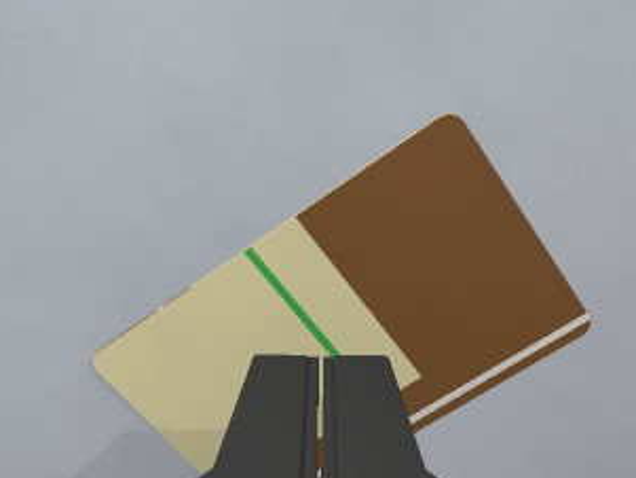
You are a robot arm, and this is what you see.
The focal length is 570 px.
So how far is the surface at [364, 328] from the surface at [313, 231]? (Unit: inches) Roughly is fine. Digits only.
1

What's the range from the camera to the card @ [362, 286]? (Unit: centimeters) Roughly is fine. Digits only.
11

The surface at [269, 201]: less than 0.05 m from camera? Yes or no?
No.

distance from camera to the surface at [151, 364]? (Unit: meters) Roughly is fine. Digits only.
0.12

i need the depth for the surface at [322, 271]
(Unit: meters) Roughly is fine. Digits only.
0.11

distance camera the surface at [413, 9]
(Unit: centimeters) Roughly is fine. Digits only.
9

